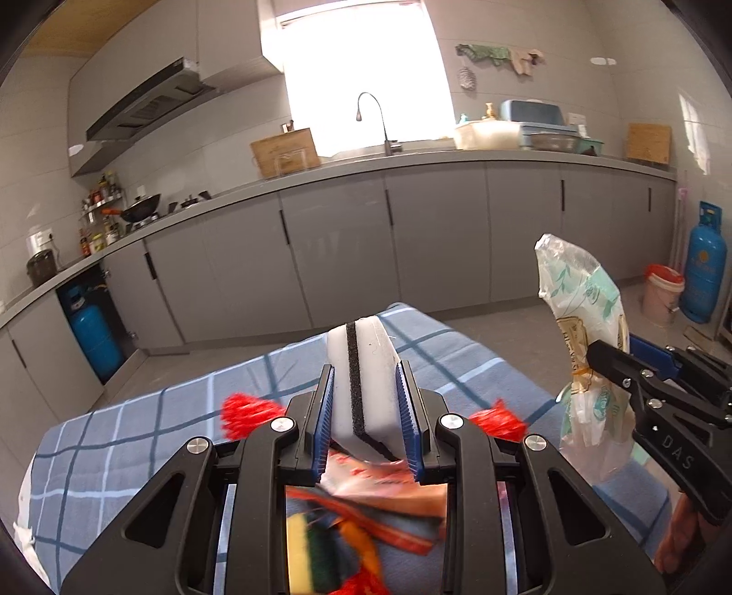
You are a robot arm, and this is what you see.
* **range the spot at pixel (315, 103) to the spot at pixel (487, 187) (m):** 1.08
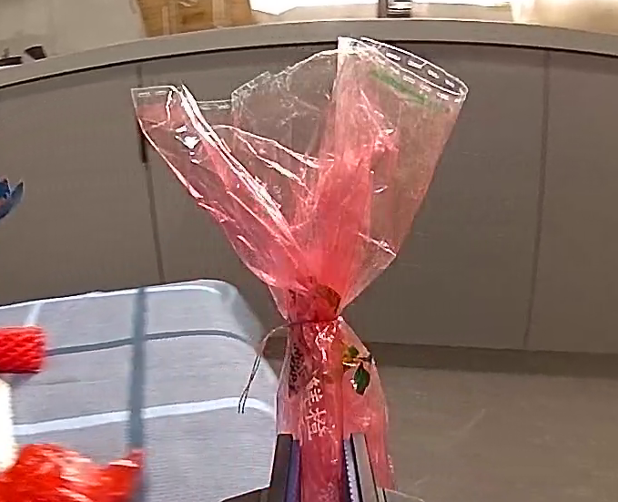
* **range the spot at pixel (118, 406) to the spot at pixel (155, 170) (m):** 0.96
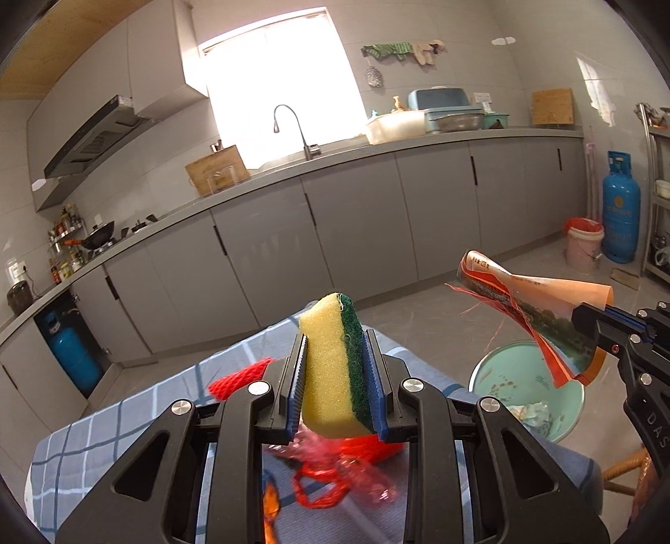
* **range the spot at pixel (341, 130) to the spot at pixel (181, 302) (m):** 1.39
